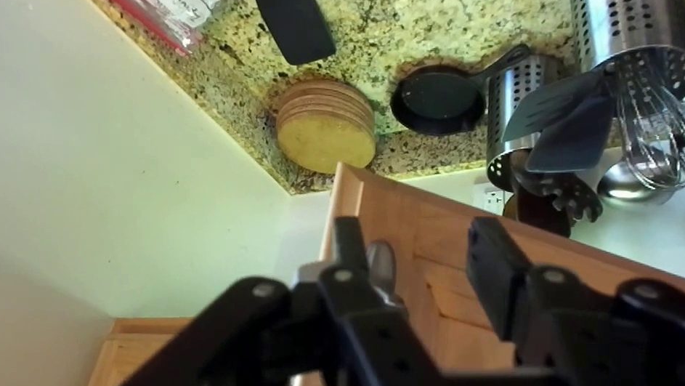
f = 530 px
| range to the surface at [158, 210] (inches) | 32.4 |
| the surface at [176, 78] depth value (inches) | 35.7 |
| far object the surface at [394, 311] vs the surface at [538, 241] | surface at [538, 241] |
| range to the surface at [333, 159] (inches) | 41.3 |
| the surface at [607, 224] depth estimate (inches) | 31.5 |
| the surface at [539, 103] distance from viewpoint (inches) | 23.2 |
